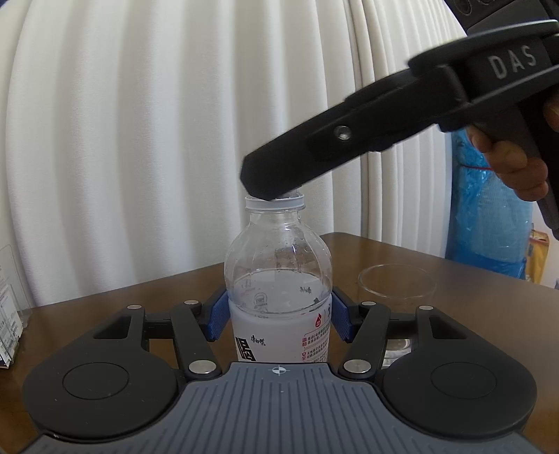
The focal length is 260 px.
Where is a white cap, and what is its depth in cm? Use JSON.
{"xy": [292, 200], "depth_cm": 12.0}
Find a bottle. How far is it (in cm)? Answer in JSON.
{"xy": [278, 264], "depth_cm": 11.4}
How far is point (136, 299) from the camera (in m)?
0.368
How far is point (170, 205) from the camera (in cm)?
46.9
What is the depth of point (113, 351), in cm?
6.1
